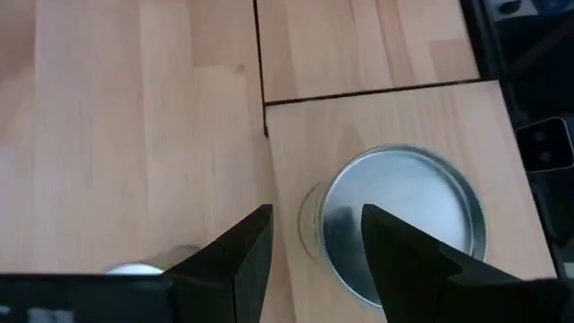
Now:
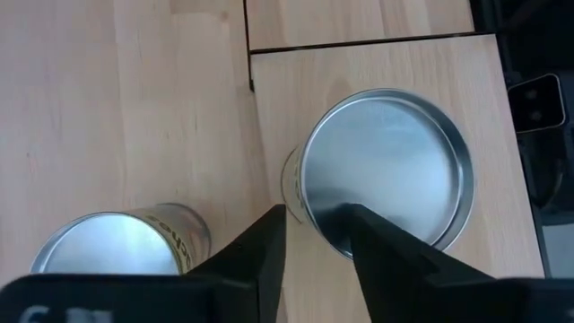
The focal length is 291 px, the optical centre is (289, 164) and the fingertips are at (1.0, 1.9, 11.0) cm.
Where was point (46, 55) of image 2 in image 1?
[79, 105]
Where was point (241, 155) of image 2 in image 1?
[256, 197]
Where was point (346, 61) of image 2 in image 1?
[355, 110]
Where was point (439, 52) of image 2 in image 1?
[444, 99]
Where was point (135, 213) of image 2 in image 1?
[155, 262]
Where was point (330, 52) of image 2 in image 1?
[340, 102]
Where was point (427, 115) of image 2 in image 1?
[438, 166]
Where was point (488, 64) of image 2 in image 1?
[494, 110]
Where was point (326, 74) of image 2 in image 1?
[336, 123]
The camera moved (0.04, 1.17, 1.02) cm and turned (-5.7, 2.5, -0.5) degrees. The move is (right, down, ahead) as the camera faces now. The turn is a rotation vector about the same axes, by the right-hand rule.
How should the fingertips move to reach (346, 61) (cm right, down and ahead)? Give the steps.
Match in image 1: (355, 110)
Lens distortion: small
Corrected for the turn = (355, 110) rotated by (5.7, -2.5, 0.5) degrees = (344, 81)
Parallax in y = 81 - 61 = 20 px
Pixels from centre = 81 - 164 = -83 px
Depth = (focal length · move down - pixels from centre · move ahead) / parallax = (291 · 1.17 - (-83) · 1.02) / 20 = (340.47 - (-84.66)) / 20 = 425.13 / 20 = 21.3 cm
Right of the camera = (x - centre x) · depth / focal length = (346 - 289) · 21.3 / 291 = 4.2 cm
Down from the camera = (y - centre y) · depth / focal length = (61 - 164) · 21.3 / 291 = -7.5 cm
Offset = (right, down, depth) - fingertips = (4.2, -7.5, 21.3) - (1.0, 1.9, 11.0) = (3.2, -9.4, 10.3) cm
Would closing now pinch that exact spot? no
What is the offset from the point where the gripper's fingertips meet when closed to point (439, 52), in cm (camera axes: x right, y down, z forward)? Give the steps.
Match in image 1: (444, 99)
Lens distortion: small
Corrected for the turn = (444, 99) rotated by (5.7, -2.5, 0.5) degrees = (433, 71)
Parallax in y = 71 - 52 = 19 px
Pixels from centre = 71 - 164 = -93 px
Depth = (focal length · move down - pixels from centre · move ahead) / parallax = (291 · 1.17 - (-93) · 1.02) / 19 = (340.47 - (-94.86)) / 19 = 435.33 / 19 = 22.9 cm
Right of the camera = (x - centre x) · depth / focal length = (439 - 289) · 22.9 / 291 = 11.8 cm
Down from the camera = (y - centre y) · depth / focal length = (52 - 164) · 22.9 / 291 = -8.8 cm
Offset = (right, down, depth) - fingertips = (11.8, -8.8, 22.9) - (1.0, 1.9, 11.0) = (10.8, -10.7, 11.9) cm
Would closing now pinch that exact spot? no
